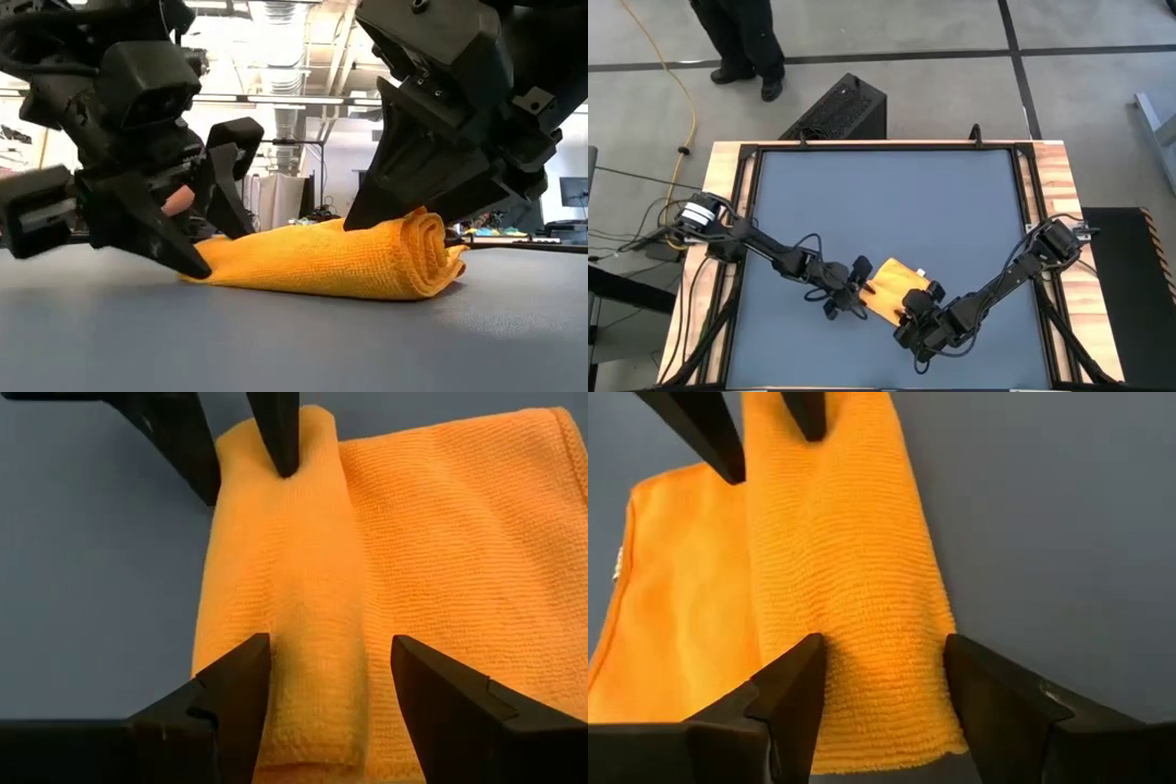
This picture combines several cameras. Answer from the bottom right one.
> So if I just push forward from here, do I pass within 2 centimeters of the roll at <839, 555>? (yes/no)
No.
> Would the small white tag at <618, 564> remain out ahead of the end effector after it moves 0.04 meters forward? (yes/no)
Yes.
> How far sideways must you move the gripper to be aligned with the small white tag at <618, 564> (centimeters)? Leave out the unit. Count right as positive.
-14.2
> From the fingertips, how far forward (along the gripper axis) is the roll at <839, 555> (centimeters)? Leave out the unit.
1.6
